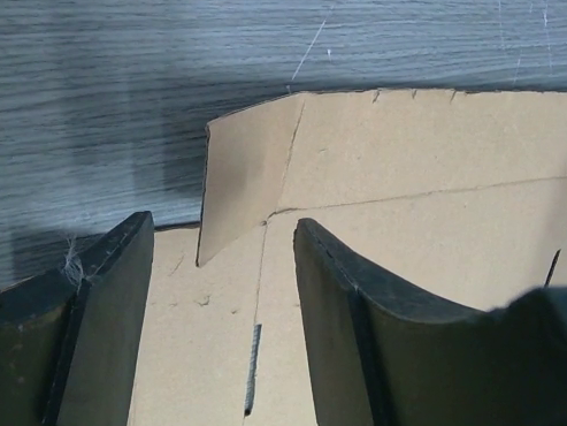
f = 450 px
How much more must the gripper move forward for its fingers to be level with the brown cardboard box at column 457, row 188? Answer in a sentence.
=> Moving straight along its axis, the tool tip reaches the level of the brown cardboard box at column 457, row 188 after 7.1 cm.
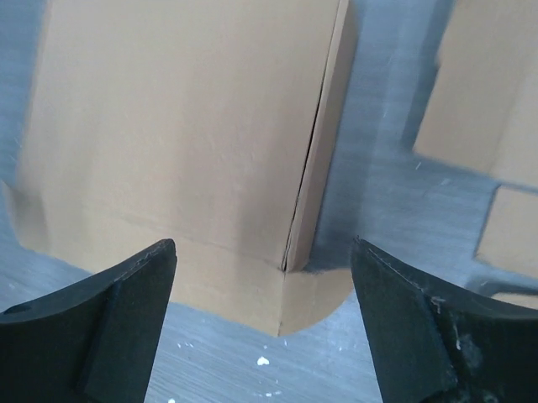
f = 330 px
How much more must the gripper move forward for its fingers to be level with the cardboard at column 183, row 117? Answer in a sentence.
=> Moving straight along its axis, the tool tip reaches the level of the cardboard at column 183, row 117 after 12.2 cm.
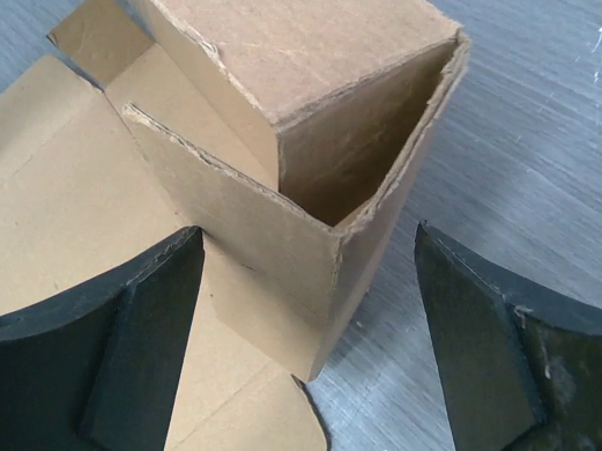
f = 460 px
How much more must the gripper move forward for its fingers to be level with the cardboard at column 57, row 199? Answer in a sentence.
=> Moving straight along its axis, the tool tip reaches the level of the cardboard at column 57, row 199 after 12.6 cm.
